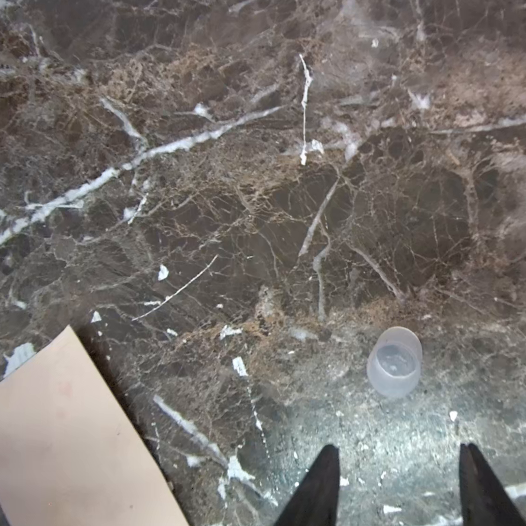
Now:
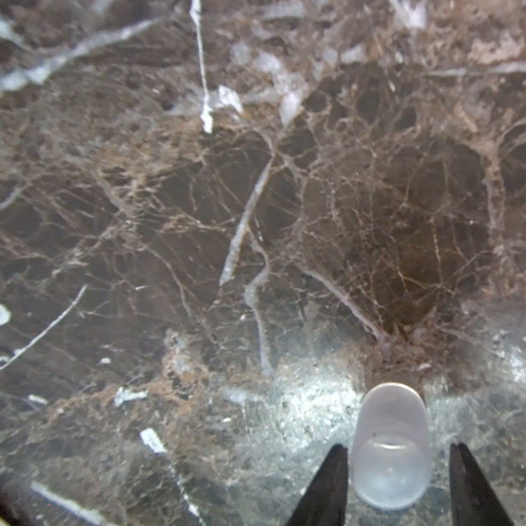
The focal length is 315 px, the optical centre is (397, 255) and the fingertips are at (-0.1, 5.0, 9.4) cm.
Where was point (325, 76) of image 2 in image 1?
[371, 134]
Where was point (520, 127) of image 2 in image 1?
[485, 162]
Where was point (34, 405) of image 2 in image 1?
[169, 336]
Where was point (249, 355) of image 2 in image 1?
[311, 305]
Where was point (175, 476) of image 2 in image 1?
[250, 395]
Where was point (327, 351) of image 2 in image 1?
[362, 303]
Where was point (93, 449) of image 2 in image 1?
[200, 371]
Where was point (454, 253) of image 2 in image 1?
[446, 238]
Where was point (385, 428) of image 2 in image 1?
[394, 361]
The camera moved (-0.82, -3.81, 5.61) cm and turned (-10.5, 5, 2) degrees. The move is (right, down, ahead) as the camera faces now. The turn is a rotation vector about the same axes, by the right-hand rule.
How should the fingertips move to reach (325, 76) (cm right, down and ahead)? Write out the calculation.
Same point in image 1: (371, 134)
Lens distortion: small, but non-square pixels can throw off triangulation
Depth by eye ≈ 9.5 cm
Right of the camera ≈ -2.2 cm
Down from the camera ≈ -5.1 cm
Offset = (right, down, depth) - fingertips = (-2.2, -5.1, 9.5) - (-0.1, 5.0, 9.4) = (-2.1, -10.1, 0.1) cm
Is that point where the fingertips would close? no
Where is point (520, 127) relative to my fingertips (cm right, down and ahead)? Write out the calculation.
Same point in image 1: (485, 162)
Lens distortion: small
With the camera's turn undone = (485, 162) rotated by (10.5, -5, -2) degrees = (457, 95)
Shift in x = 457 - 520 = -63 px
Pixels from centre = 457 - 397 = 60 px
Depth = (focal length × move right - pixels from centre × move ahead) / shift = (315 × (-0.82) - 60 × 5.61) / (-63) = (-258.3 - 336.6) / (-63) = -594.9 / (-63) = 9.4 cm
Right of the camera ≈ 3.7 cm
Down from the camera ≈ -3.6 cm
Offset = (right, down, depth) - fingertips = (3.7, -3.6, 9.4) - (-0.1, 5.0, 9.4) = (3.8, -8.6, 0.0) cm
Is that point where the fingertips would close? no
